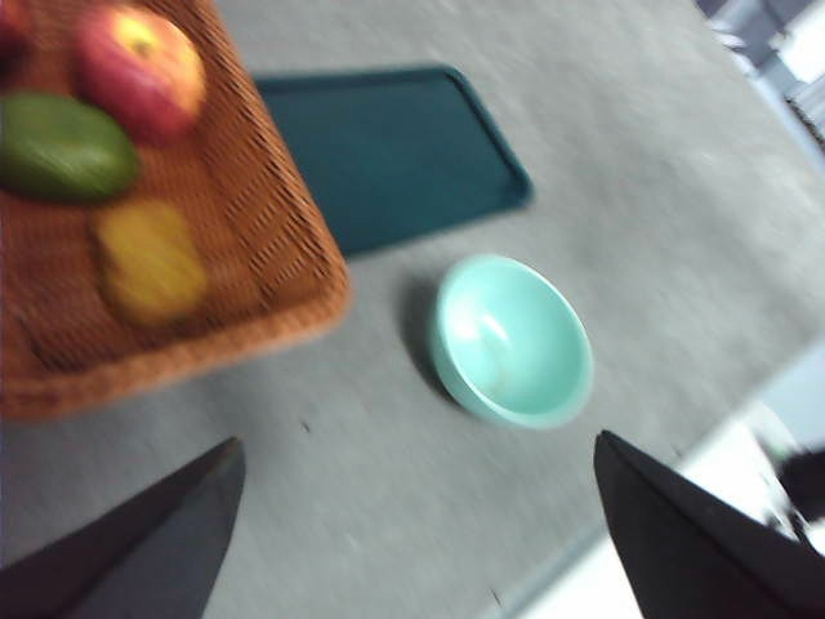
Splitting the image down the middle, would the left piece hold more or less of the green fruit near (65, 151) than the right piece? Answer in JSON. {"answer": "more"}
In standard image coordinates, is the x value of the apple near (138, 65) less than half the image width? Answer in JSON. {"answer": "yes"}
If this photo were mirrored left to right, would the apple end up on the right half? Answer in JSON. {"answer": "yes"}
